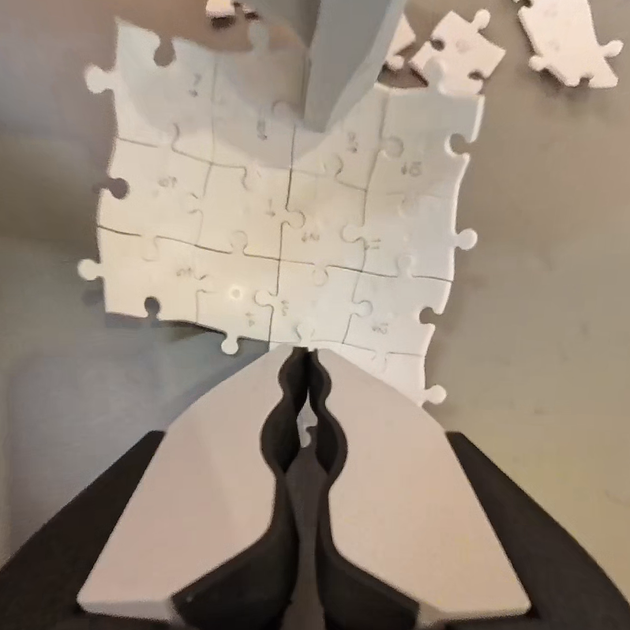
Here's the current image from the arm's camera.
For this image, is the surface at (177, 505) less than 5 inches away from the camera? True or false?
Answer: True
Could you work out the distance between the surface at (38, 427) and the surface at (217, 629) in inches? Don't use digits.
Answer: Five inches
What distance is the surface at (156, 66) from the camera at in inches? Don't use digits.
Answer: Five inches
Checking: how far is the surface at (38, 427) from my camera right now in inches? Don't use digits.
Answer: Six inches
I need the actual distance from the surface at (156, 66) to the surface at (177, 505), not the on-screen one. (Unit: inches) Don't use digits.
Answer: Four inches
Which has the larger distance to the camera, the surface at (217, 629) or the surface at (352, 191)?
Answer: The surface at (352, 191)
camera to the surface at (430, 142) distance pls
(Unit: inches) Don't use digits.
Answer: Five inches
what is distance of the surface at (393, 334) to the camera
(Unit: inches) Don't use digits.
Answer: Six inches
